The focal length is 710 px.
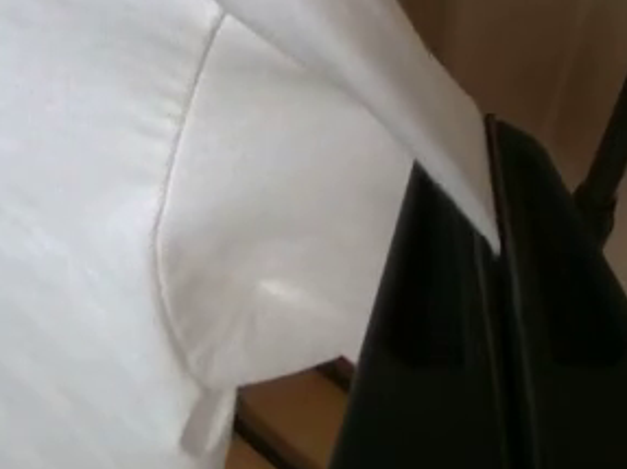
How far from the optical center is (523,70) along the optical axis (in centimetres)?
76.8

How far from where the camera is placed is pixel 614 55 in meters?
0.667

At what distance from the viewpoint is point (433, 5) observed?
78.4 cm

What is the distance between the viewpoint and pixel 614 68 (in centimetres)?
67.8
